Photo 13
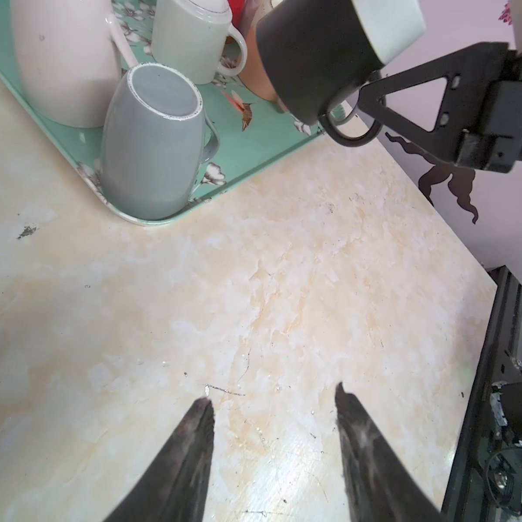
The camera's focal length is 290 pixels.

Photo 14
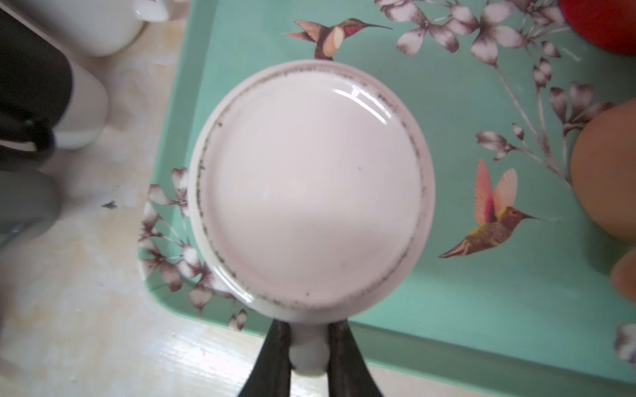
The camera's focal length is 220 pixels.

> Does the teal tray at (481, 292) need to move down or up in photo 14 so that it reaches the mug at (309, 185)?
up
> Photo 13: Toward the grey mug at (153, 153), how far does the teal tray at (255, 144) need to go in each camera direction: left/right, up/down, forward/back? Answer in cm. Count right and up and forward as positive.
-6.4, -6.6, -17.8
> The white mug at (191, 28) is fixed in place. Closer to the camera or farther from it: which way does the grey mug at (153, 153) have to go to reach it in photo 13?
farther
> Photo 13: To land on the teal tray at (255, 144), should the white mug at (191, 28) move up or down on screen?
down
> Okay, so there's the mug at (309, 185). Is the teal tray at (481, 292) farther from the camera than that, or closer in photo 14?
farther
